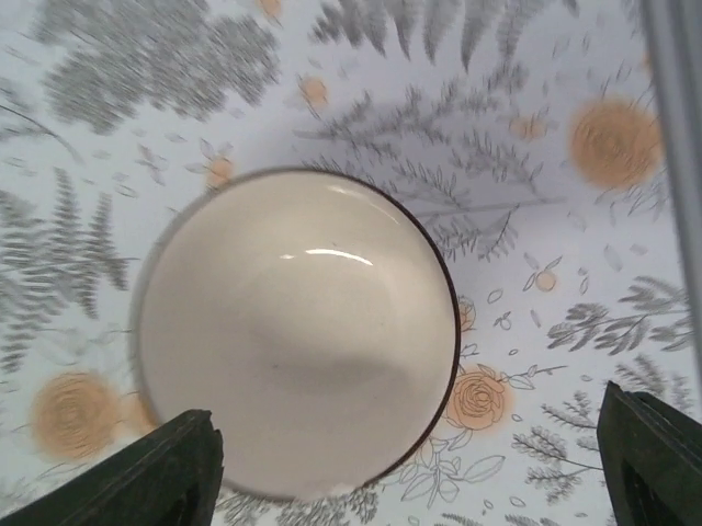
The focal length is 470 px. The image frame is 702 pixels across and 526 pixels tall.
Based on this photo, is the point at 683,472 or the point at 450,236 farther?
the point at 450,236

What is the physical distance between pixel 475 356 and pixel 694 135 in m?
0.160

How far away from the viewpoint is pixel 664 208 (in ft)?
0.709

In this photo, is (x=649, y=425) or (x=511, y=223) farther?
(x=511, y=223)

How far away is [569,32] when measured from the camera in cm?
23.3

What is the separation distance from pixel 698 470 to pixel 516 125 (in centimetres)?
19.8

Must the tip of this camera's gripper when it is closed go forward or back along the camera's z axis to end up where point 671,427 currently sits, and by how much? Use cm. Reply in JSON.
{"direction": "back", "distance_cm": 2.5}

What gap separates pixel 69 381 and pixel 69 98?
5.60 inches

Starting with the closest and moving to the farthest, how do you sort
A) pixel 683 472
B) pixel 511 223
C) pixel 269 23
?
pixel 683 472 < pixel 511 223 < pixel 269 23

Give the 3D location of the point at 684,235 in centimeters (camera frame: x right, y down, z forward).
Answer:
(16.3, -1.4, 21.3)

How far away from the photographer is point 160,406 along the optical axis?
0.543 ft

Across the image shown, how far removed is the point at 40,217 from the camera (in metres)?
0.246

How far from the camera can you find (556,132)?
0.227 meters

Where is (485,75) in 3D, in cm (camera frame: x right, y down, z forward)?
(6.9, -9.6, 23.4)

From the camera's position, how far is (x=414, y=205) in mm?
228

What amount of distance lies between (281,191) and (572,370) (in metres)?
0.153

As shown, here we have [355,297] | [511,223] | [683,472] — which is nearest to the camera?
[683,472]

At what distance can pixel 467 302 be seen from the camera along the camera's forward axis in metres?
0.219

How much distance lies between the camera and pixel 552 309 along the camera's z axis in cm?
21.5

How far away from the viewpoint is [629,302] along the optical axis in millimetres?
211

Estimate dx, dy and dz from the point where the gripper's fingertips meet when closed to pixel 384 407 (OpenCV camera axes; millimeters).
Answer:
(1, 18, 77)

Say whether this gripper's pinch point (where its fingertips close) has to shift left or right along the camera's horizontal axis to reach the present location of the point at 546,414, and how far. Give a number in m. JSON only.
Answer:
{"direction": "right", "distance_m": 0.079}

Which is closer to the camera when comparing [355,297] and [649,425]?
[649,425]

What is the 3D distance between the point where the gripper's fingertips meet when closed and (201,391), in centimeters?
10.4

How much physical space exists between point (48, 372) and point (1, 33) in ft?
0.583

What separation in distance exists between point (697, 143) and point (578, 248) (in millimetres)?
85

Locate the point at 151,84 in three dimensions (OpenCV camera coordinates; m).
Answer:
(-0.101, -0.091, 0.251)
